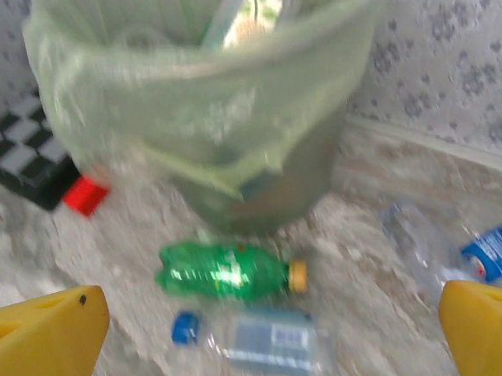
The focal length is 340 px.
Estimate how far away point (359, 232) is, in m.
0.420
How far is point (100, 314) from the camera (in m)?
0.091
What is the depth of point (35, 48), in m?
0.207
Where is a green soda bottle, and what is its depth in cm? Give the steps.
Position in the image: (219, 270)
Opposite edges: (164, 266), (306, 277)
Span in pixels = √((306 - 164)² + (277 - 266)²) = 142 px
True span ≈ 15.2 cm
Distance = focal length × true span / span in pixels = 340 × 15.2 / 142 = 36.4 cm
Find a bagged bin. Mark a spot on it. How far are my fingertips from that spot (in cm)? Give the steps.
Where the fingertips would meet: at (273, 300), depth ≈ 9.3 cm
Bagged bin: at (213, 119), depth ≈ 19.3 cm
Forward = object depth - fingertip depth = 19.3 - 9.3 = 10.0 cm
Right of the fingertips ≈ -3.3 cm
Down from the fingertips ≈ -6.5 cm
Distance = √(forward² + right² + down²) = √(10.0² + (-3.3)² + (-6.5)²) = 12.4 cm
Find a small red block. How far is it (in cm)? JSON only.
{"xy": [82, 197], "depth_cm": 44.5}
